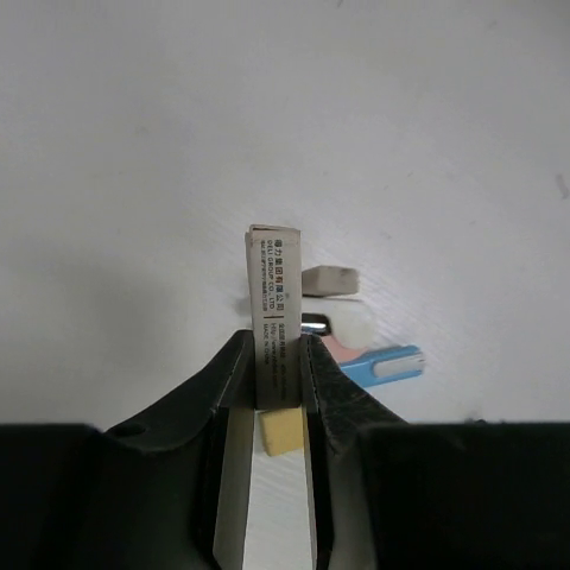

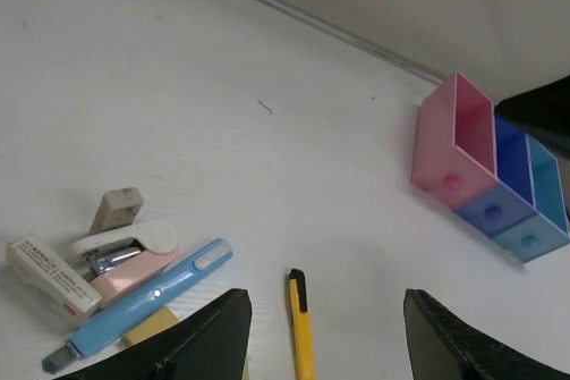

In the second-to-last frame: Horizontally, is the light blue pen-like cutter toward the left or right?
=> right
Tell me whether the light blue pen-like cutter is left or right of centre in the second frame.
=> left
